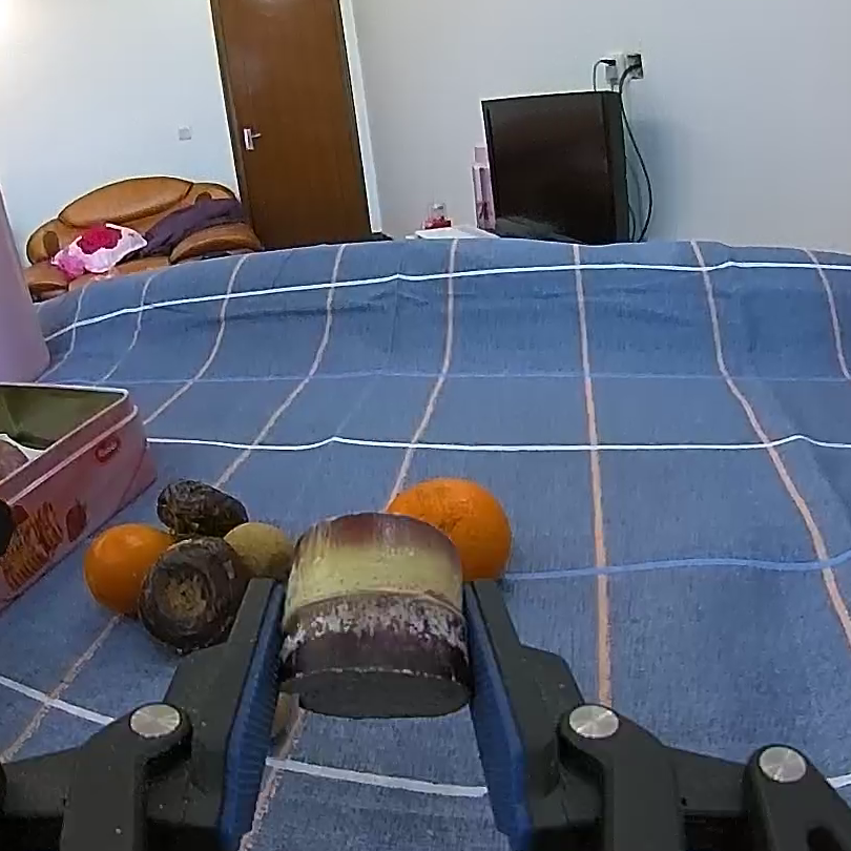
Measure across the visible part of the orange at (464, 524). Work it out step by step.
Actual size ≈ 4.1 cm
Opposite edges: (418, 484), (507, 561)
Size in the image = sqrt((507 - 418)^2 + (561 - 484)^2) = 118 px
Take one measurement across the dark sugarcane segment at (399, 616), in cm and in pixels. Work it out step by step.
Actual size ≈ 2.9 cm
Opposite edges: (285, 616), (462, 616)
Size in the image = 462 - 285 = 177 px
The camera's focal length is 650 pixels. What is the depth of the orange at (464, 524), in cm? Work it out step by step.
Depth = focal length * actual size / size in the image = 650 * 4.1 / 118 = 22.6 cm
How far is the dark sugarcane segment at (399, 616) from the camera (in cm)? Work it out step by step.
Depth = focal length * actual size / size in the image = 650 * 2.9 / 177 = 10.6 cm
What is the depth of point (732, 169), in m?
1.209
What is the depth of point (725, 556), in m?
0.210
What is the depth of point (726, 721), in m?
0.150
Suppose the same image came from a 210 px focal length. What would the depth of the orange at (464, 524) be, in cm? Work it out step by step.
Depth = focal length * actual size / size in the image = 210 * 4.1 / 118 = 7.3 cm
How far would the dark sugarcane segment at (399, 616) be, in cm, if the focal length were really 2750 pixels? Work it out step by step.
Depth = focal length * actual size / size in the image = 2750 * 2.9 / 177 = 45.1 cm
